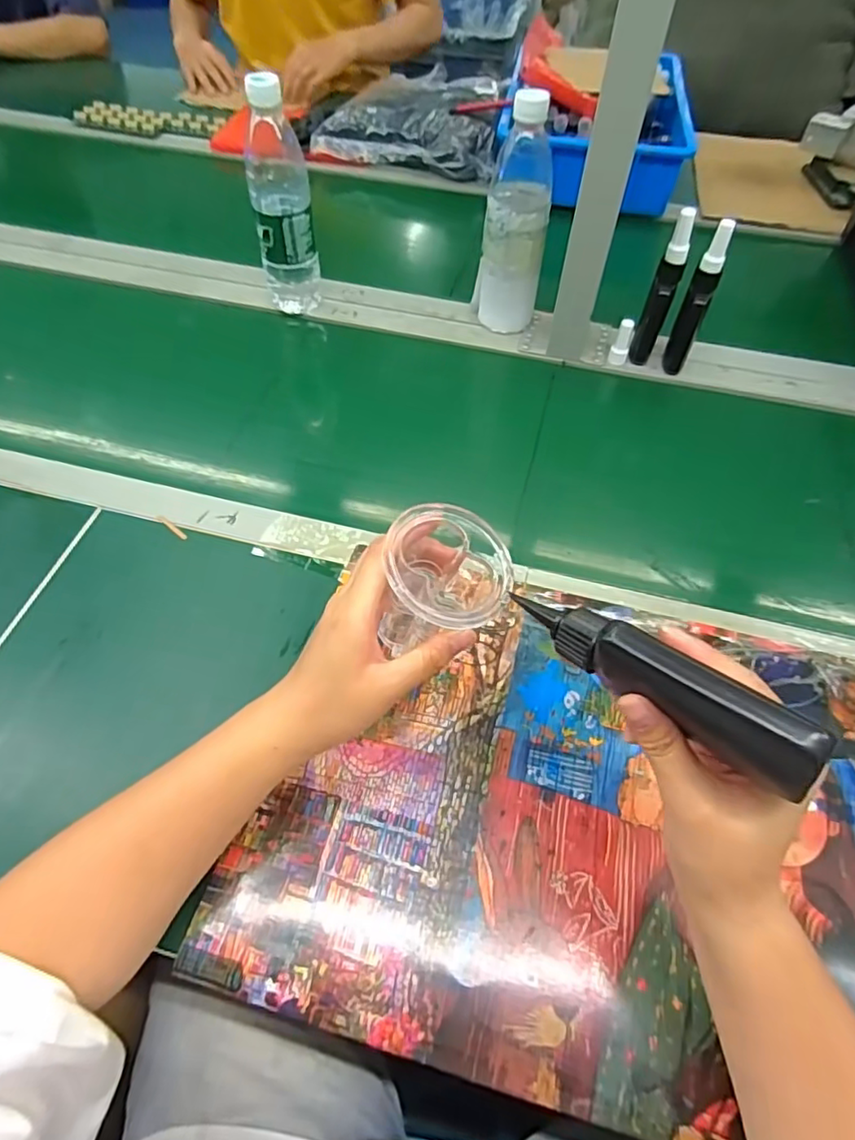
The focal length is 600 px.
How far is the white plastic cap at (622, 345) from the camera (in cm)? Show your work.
Opposite edges: (627, 318), (615, 366)
Real size ≈ 5.7 cm
Apparent size = √((627 - 615)² + (366 - 318)²) = 49 px
Distance = focal length × real size / apparent size = 600 × 5.7 / 49 = 69.8 cm
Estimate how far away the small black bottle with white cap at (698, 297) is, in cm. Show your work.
Opposite edges: (731, 219), (666, 374)
Real size ≈ 17.7 cm
Apparent size = √((731 - 666)² + (374 - 219)²) = 168 px
Distance = focal length × real size / apparent size = 600 × 17.7 / 168 = 63.2 cm
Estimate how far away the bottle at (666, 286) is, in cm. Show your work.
Opposite edges: (693, 207), (635, 364)
Real size ≈ 17.8 cm
Apparent size = √((693 - 635)² + (364 - 207)²) = 167 px
Distance = focal length × real size / apparent size = 600 × 17.8 / 167 = 64.0 cm
